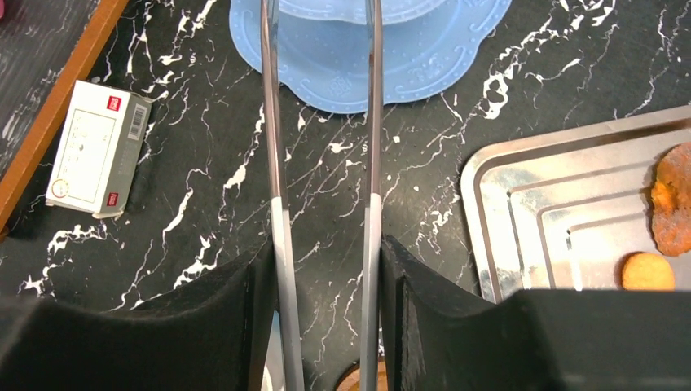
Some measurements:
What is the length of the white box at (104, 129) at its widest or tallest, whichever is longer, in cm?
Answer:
about 11.1 cm
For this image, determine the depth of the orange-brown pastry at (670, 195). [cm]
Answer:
about 29.7 cm
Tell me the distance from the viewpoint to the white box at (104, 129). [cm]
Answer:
about 31.0 cm
